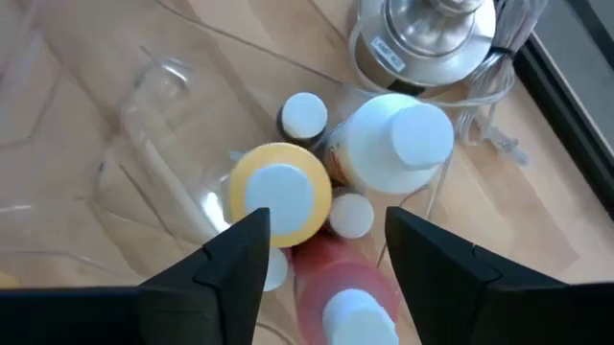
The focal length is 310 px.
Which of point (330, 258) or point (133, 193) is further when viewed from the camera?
point (133, 193)

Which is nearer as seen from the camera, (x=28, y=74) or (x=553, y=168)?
(x=28, y=74)

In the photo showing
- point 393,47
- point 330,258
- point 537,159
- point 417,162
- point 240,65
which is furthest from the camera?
point 537,159

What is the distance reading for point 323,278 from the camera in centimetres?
16.3

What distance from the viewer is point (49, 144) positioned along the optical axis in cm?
26.6

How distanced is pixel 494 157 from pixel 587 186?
10.7cm

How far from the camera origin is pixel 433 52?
260 millimetres

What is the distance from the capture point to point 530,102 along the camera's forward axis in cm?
31.2

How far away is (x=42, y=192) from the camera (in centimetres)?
26.5

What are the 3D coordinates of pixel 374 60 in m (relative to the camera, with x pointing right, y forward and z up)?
(0.059, 0.264, 0.093)

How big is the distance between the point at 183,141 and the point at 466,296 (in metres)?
0.260

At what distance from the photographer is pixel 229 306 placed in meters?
0.064

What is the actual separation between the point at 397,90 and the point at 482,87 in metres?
0.074

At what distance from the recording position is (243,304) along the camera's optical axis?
0.074 metres

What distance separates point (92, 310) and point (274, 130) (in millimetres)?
257

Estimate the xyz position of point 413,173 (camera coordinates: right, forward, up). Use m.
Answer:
(0.050, 0.144, -0.002)

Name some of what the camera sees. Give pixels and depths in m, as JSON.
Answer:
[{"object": "yellow bottle", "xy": [278, 192], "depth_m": 0.150}]

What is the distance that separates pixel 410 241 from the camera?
89 mm
